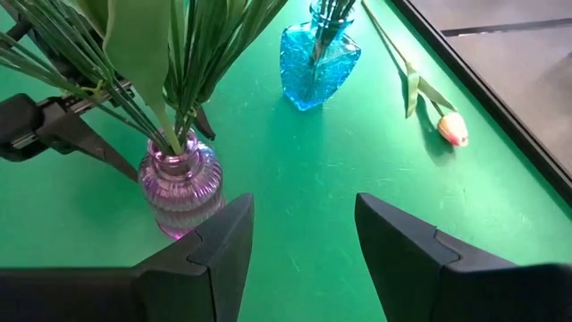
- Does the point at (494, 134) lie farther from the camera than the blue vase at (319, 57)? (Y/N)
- Y
